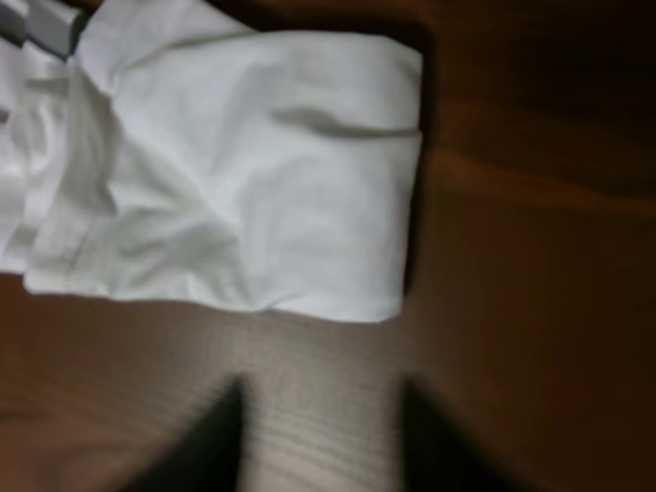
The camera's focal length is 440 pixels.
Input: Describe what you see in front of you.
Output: A crumpled white cloth lies on a dark brown wooden surface, towards the upper left, with something grey at its far left edge. Two blurry dark gripper fingers reach in from the bottom of the view.
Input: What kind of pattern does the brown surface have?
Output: Streaky wood grain
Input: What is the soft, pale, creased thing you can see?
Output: It is a piece of white fabric, possibly a folded garment.
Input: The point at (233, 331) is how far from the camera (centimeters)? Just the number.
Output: 24.9
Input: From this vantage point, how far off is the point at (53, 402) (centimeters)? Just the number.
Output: 27.5
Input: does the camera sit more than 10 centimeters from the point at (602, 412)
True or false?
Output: true
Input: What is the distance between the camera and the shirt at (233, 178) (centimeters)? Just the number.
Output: 21.9
